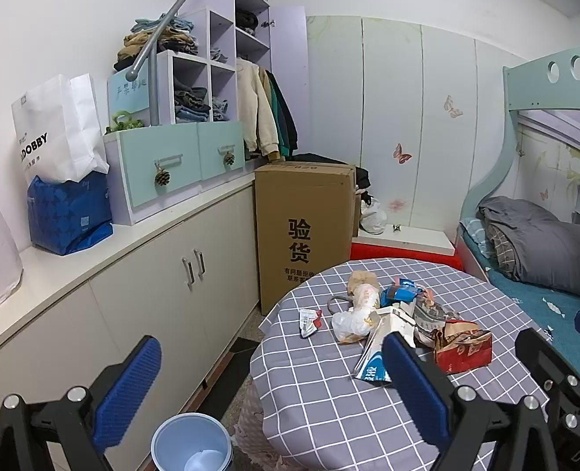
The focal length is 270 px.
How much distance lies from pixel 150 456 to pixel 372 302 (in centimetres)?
96.4

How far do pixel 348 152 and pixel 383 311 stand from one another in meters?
1.536

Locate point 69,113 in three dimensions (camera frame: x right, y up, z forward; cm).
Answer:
(-56.7, 34.5, 47.6)

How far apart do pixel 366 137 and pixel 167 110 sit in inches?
50.64

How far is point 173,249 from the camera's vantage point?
778 mm

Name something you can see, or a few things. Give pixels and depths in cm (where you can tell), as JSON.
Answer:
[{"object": "blue-and-white carton", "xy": [377, 357]}, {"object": "light blue bin", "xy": [194, 451], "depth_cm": 67.6}, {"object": "white plastic bag", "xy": [351, 322], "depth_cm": 40.1}, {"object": "small red-white wrapper", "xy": [310, 320], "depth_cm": 44.5}, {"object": "tall cardboard box", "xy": [305, 226], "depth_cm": 125.1}, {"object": "long white cabinet", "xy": [163, 283], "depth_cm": 74.3}]

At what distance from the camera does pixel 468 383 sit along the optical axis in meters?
0.294

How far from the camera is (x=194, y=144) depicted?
950 millimetres

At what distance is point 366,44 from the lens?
4.643 feet

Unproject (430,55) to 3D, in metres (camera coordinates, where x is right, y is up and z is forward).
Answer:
(0.950, 1.219, 1.312)

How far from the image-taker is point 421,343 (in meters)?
0.370

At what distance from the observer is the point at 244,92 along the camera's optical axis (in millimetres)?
1237

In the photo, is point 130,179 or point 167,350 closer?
point 130,179

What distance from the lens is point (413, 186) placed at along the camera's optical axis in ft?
5.554

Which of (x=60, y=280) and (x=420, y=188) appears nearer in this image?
(x=60, y=280)

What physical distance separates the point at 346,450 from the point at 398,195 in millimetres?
1747

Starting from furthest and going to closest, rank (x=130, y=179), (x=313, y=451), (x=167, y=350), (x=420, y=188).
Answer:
(x=420, y=188), (x=167, y=350), (x=130, y=179), (x=313, y=451)

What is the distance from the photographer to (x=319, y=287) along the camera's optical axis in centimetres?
54.7
